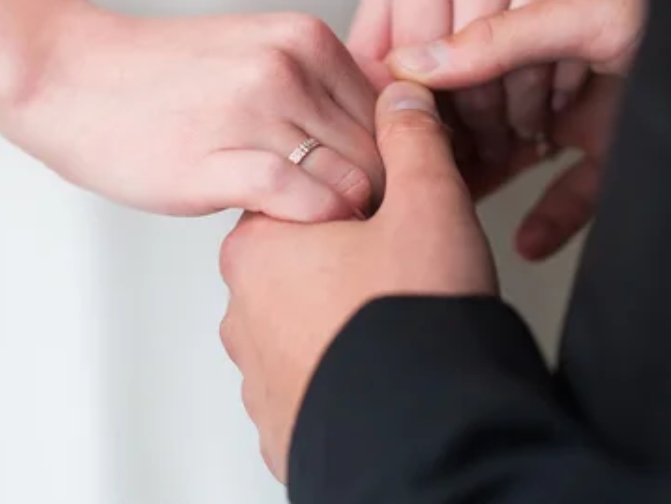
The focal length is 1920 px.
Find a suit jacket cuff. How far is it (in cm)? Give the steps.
Location: (403, 398)
Endpoints: (289, 488), (514, 313)
Apparent size = √((514 - 289)² + (488 - 313)²) = 285 px
True size ≈ 11.0 cm
Depth = focal length × true size / apparent size = 1920 × 11.0 / 285 = 74.1 cm
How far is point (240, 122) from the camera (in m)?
0.941
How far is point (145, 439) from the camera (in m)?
1.073
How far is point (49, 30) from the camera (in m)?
0.990
